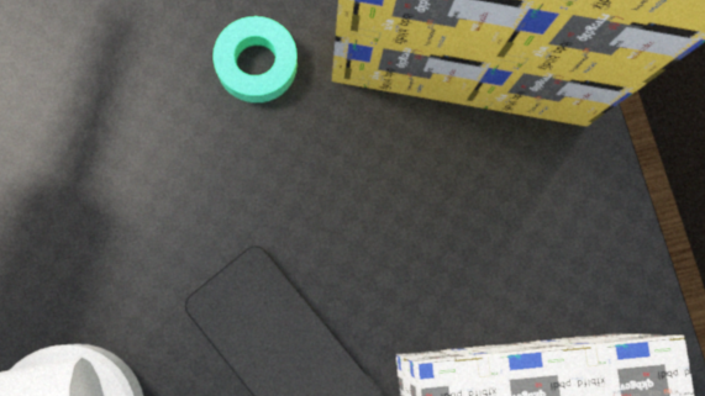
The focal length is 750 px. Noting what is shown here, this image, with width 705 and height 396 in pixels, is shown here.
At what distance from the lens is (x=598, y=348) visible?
44.8cm

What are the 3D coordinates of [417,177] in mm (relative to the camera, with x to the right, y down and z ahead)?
(50, -16, 567)

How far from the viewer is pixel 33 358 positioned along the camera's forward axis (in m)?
0.497

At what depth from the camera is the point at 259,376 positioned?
1.734ft

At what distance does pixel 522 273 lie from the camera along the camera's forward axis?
559 millimetres

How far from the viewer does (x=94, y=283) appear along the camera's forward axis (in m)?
0.541

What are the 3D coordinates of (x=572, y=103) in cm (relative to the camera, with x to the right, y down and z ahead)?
(15.7, -6.8, 53.5)

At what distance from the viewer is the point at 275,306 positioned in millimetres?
537

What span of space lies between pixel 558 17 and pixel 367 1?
4.20 inches

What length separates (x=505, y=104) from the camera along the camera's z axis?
1.841 feet

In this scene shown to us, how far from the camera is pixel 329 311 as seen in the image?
547 mm

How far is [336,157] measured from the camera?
567 millimetres

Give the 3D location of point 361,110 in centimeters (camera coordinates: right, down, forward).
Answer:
(0.7, -6.8, 57.4)
